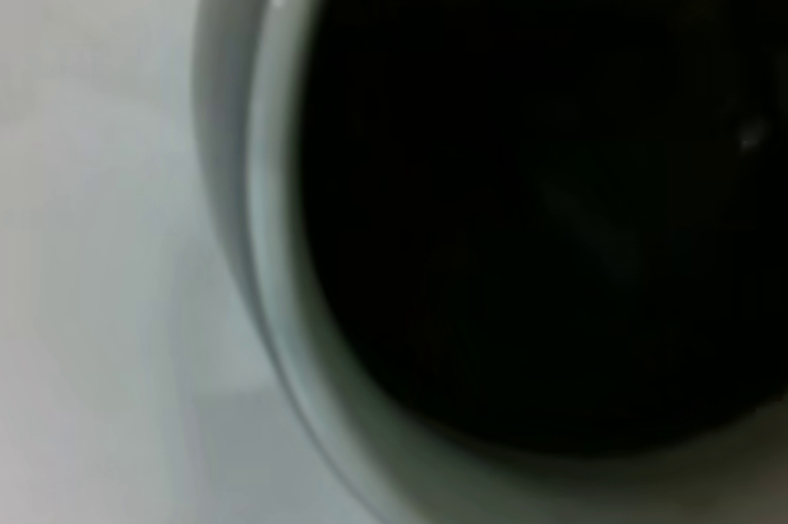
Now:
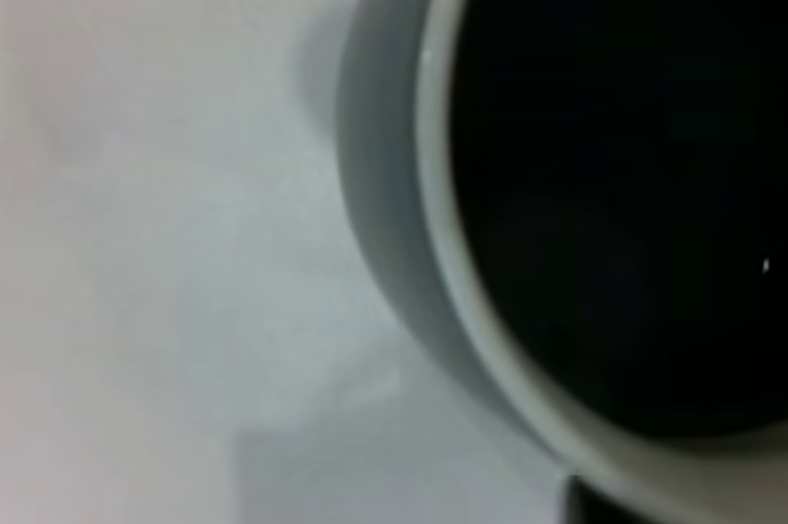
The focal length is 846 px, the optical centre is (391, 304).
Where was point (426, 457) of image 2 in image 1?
out of view
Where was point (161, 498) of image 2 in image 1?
out of view
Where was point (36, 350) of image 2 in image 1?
out of view
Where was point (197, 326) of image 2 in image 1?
out of view
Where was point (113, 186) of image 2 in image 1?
out of view
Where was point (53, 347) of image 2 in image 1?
out of view
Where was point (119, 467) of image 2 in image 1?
out of view
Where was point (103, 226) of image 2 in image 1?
out of view
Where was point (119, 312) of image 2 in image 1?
out of view
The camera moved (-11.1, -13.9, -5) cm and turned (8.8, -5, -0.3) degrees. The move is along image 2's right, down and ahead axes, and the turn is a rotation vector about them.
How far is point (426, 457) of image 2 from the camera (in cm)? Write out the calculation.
In image 1: out of view, so can't triangulate
Depth ≈ 18.6 cm
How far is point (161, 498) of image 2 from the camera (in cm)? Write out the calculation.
In image 1: out of view, so can't triangulate
Depth ≈ 18.3 cm
